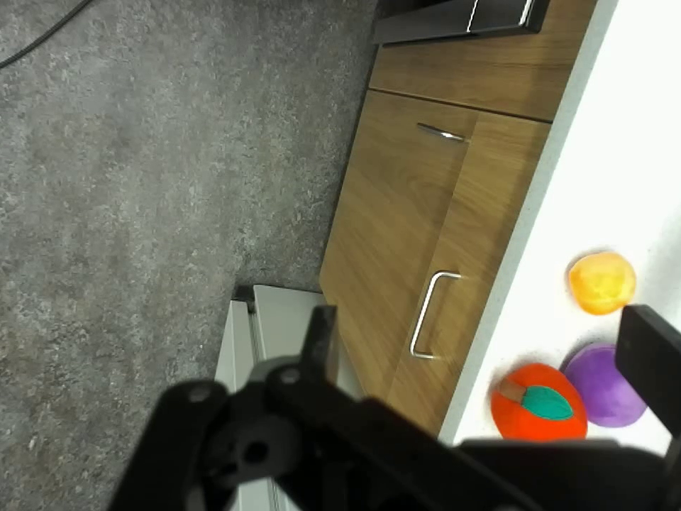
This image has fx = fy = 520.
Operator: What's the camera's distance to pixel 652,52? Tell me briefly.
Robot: That's 40.4 cm.
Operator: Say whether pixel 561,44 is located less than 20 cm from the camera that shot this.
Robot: no
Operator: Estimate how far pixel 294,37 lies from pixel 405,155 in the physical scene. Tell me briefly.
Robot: I'd say 50.8 cm.
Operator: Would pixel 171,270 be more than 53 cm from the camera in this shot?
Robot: yes
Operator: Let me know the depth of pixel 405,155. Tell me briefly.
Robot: Estimated at 80.4 cm.
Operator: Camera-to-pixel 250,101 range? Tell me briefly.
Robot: I'd estimate 117.5 cm.
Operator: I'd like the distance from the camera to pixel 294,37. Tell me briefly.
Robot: Approximately 114.5 cm.
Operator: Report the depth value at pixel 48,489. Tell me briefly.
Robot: Somewhere near 145.4 cm.
